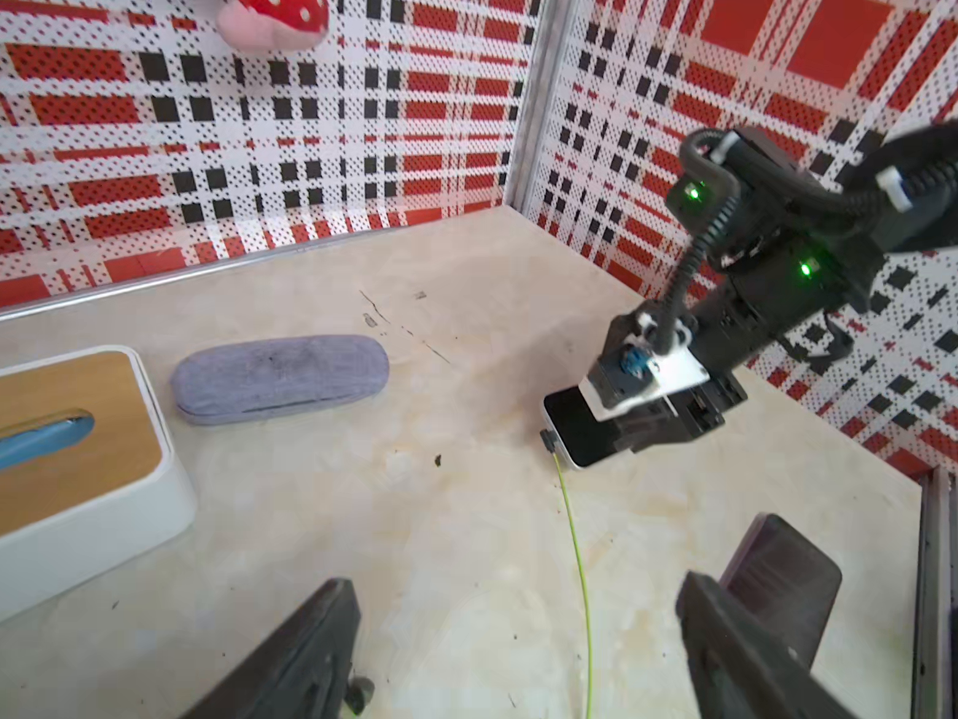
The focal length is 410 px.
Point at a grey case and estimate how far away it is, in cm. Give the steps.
Location: (258, 380)
Endpoints: (275, 339), (284, 414)
Apparent span = √((284 - 275)² + (414 - 339)²) = 76 px
Real span ≈ 6.1 cm
Distance from the camera = focal length · real span / apparent span = 410 · 6.1 / 76 = 32.9 cm
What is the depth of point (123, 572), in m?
0.254
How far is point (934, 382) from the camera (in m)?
0.499
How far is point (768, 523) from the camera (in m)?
0.387
